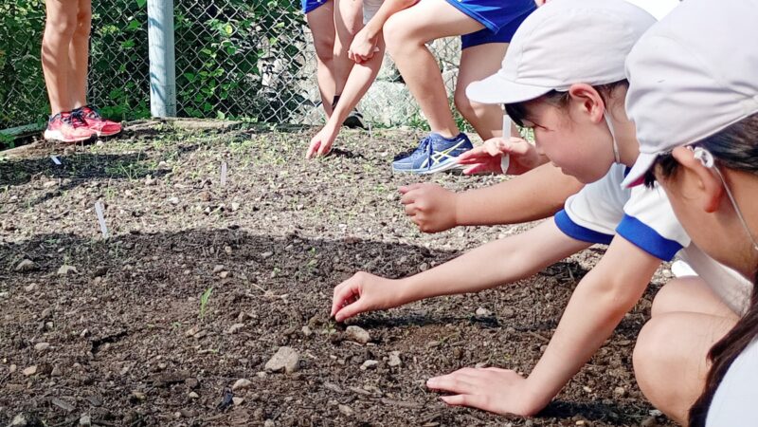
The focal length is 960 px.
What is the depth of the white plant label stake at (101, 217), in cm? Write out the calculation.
Edges: (97, 200), (106, 237)
Actual size ≈ 15.1 cm
Size in pixels = √((106 - 97)² + (237 - 200)²) = 38 px
Distance from the camera = focal length · actual size / size in pixels = 960 · 15.1 / 38 = 381.5 cm
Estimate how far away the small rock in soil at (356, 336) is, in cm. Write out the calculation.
Edges: (345, 329), (371, 339)
Actual size ≈ 7.7 cm
Size in pixels = √((371 - 345)² + (339 - 329)²) = 28 px
Distance from the camera = focal length · actual size / size in pixels = 960 · 7.7 / 28 = 264.0 cm
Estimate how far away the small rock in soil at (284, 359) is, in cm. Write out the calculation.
Edges: (265, 364), (299, 364)
Actual size ≈ 8.8 cm
Size in pixels = 299 - 265 = 34 px
Distance from the camera = focal length · actual size / size in pixels = 960 · 8.8 / 34 = 248.5 cm
